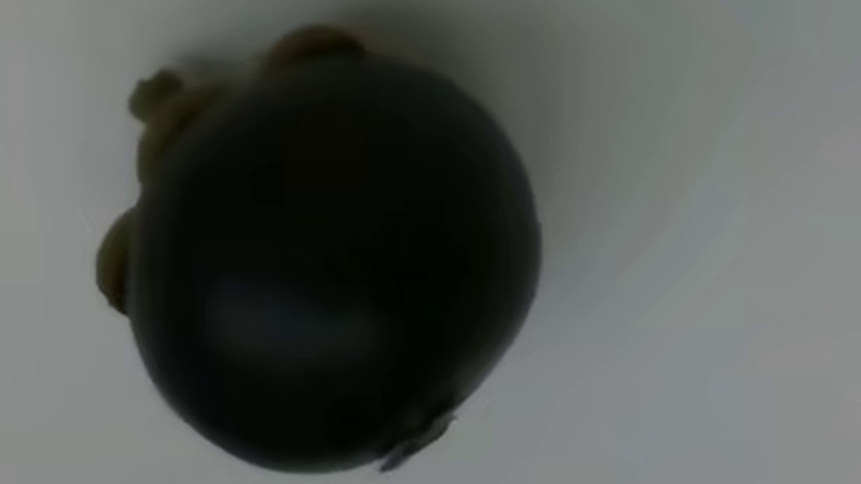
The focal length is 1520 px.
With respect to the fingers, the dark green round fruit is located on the left.
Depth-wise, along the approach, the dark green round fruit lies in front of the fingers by 3.3 inches.
